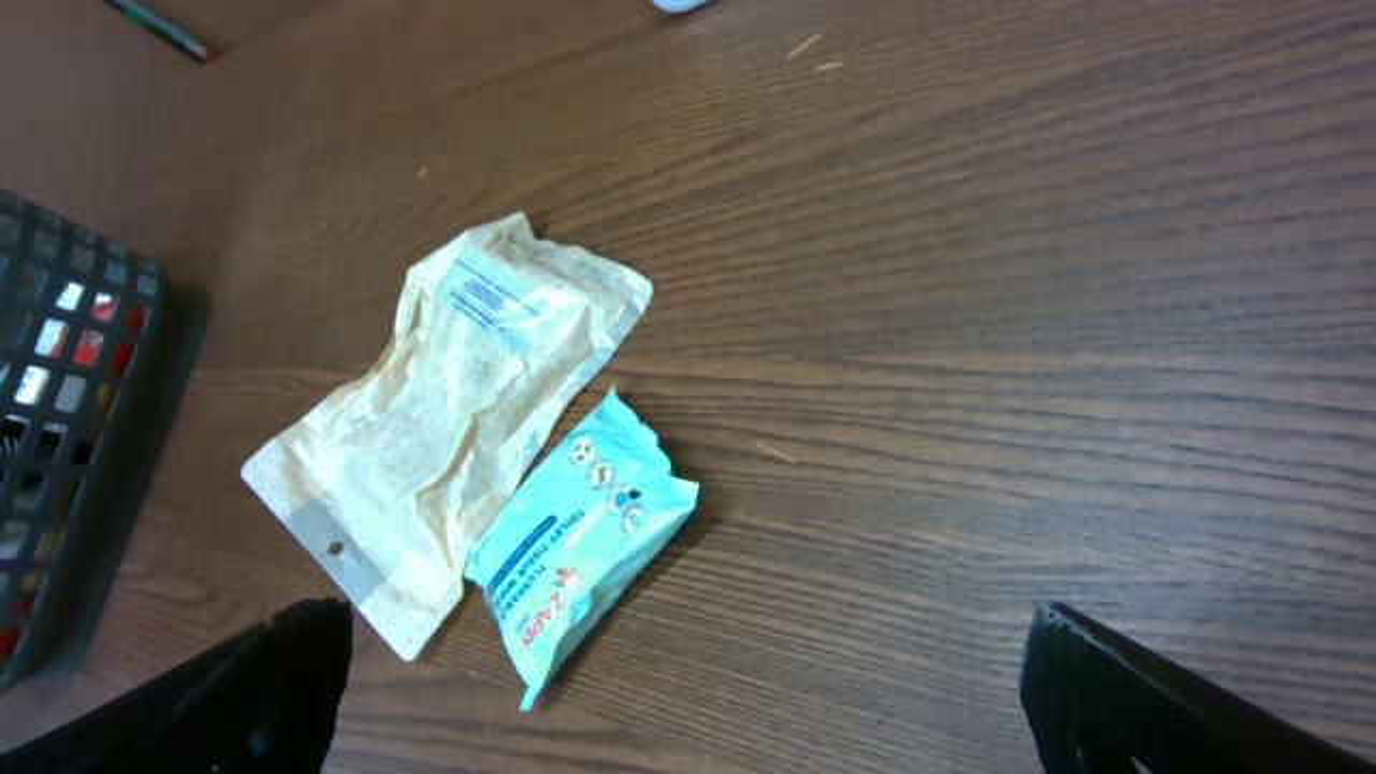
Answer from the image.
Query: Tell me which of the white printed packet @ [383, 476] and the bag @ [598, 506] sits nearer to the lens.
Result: The bag
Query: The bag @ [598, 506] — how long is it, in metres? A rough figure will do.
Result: 0.11 m
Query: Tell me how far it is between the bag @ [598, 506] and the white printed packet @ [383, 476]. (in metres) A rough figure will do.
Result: 0.15 m
